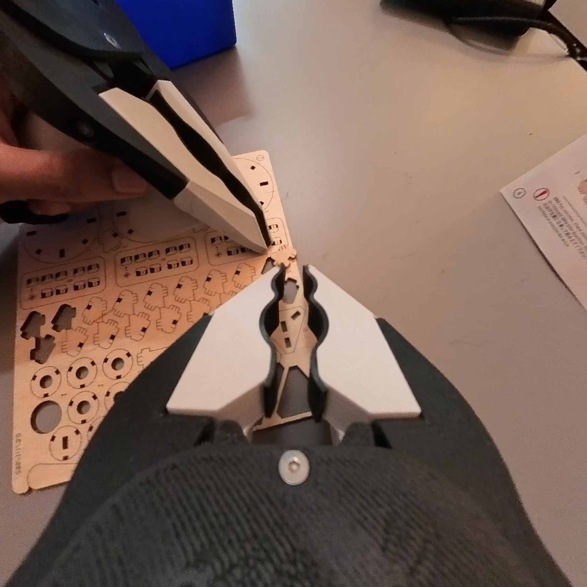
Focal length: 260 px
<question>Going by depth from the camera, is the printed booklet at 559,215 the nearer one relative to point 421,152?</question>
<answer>Yes.</answer>
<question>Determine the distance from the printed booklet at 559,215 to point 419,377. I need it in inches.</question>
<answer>6.9 in.</answer>
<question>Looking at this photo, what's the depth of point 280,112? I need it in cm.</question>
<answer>20.4 cm.</answer>
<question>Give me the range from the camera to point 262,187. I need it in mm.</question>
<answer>186 mm.</answer>
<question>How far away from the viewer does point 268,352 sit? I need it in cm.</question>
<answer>8.0 cm.</answer>
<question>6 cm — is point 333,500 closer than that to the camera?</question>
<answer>Yes.</answer>
